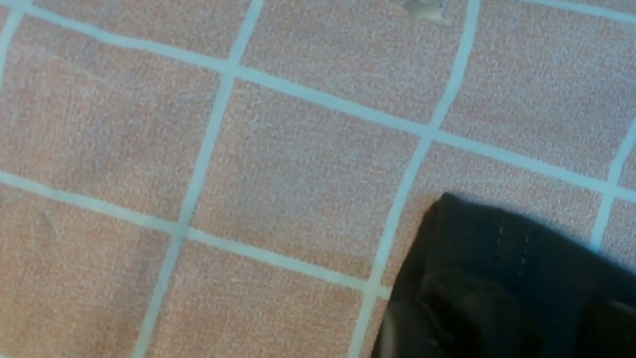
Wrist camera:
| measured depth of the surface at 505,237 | 14.0 cm |
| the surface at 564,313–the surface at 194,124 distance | 9.3 cm |
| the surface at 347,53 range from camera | 14.4 cm |
